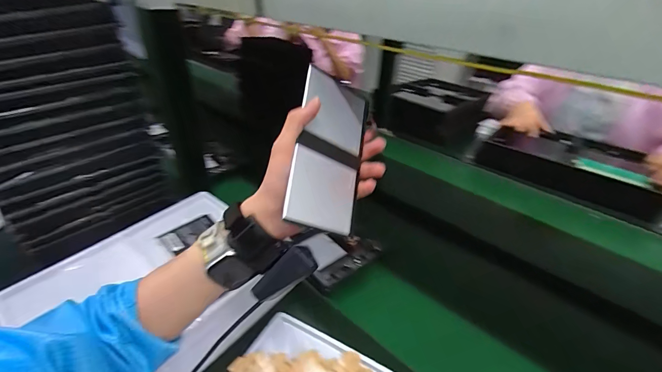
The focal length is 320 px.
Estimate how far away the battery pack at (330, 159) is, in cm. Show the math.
Edges: (339, 82), (314, 228)
Real size: about 16.0 cm
Apparent size = sqrt((339 - 314)^2 + (228 - 82)^2) = 148 px
Distance from the camera = focal length * real size / apparent size = 320 * 16.0 / 148 = 34.6 cm
